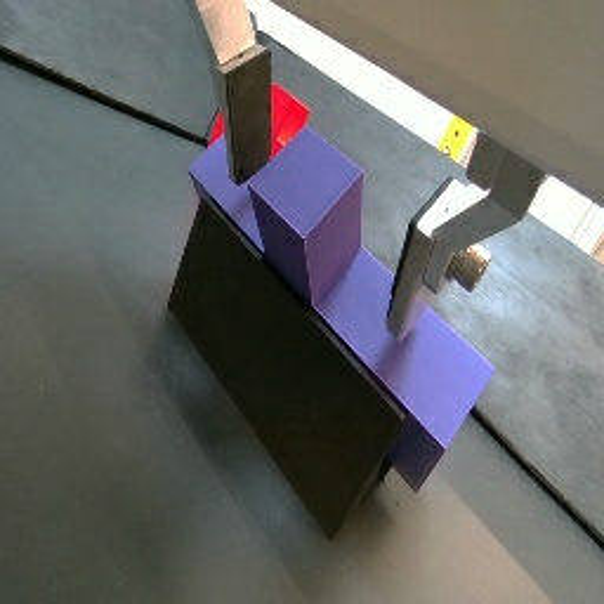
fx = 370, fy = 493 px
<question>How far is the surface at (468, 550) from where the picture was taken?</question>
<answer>About 7.2 in.</answer>
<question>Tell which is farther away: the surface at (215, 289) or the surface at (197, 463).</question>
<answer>The surface at (215, 289).</answer>
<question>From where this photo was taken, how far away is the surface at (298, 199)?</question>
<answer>About 5.1 in.</answer>
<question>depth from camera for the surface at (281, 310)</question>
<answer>About 6.0 in.</answer>
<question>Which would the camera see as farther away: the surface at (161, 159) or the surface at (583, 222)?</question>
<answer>The surface at (583, 222).</answer>
